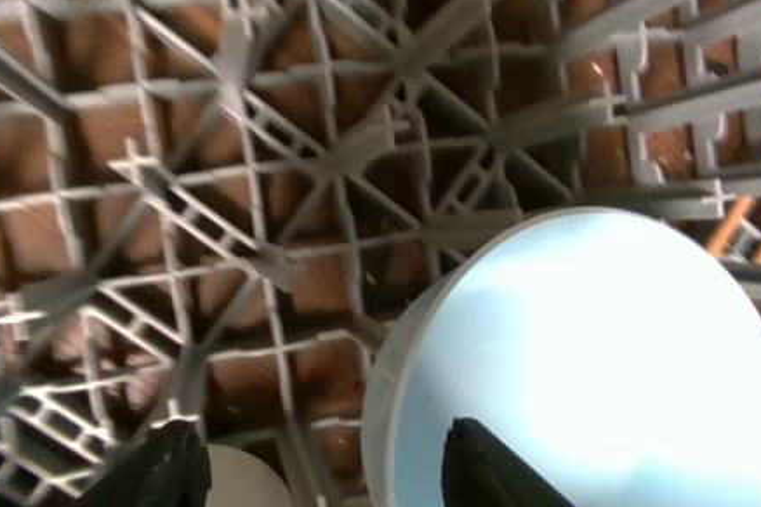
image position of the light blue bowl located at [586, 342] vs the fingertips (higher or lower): Higher.
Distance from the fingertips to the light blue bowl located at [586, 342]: 120mm.
